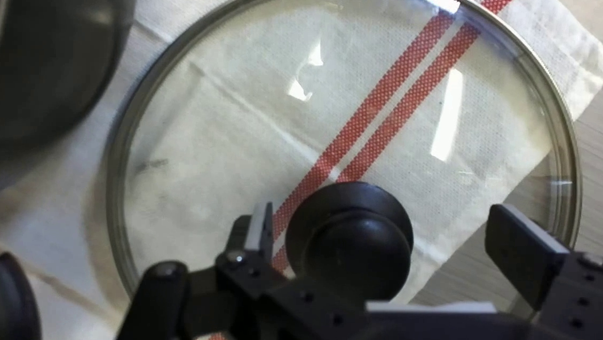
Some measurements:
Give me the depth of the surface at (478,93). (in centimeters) 20.0 centimeters.
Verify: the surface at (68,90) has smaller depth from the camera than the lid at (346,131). Yes.
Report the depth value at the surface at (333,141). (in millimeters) 205 millimeters.
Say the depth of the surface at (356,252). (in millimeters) 165 millimeters.
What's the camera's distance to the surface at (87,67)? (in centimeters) 14.5 centimeters.
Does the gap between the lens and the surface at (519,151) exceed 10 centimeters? Yes.
